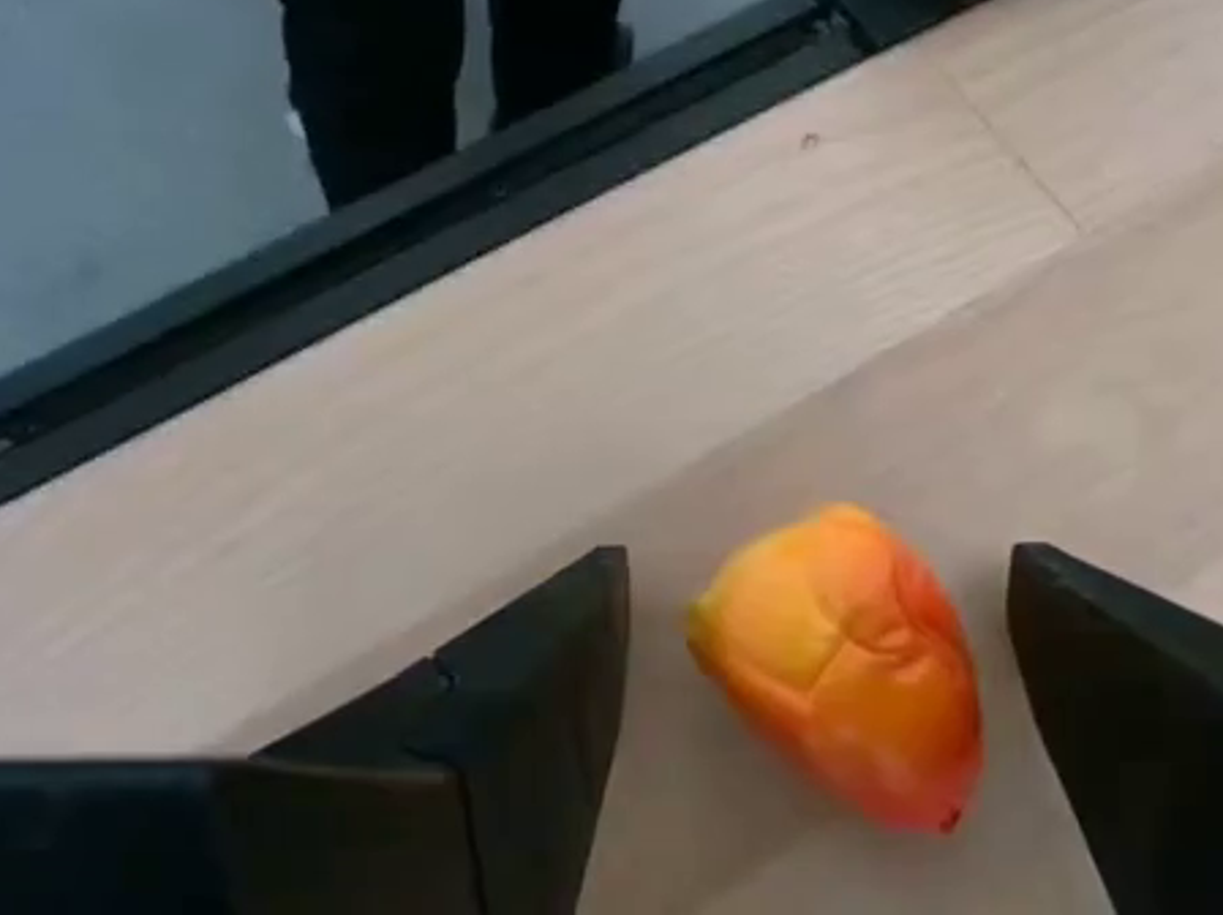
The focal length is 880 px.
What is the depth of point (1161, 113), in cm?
13.4
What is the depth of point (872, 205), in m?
0.130
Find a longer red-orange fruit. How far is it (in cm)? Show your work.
Position in the image: (826, 630)
Opposite edges: (743, 547), (976, 780)
Span in the image = √((976 - 743)² + (780 - 547)²) = 330 px
Physical span ≈ 3.3 cm
Depth = focal length × physical span / span in the image = 880 × 3.3 / 330 = 8.8 cm
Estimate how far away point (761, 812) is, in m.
0.102
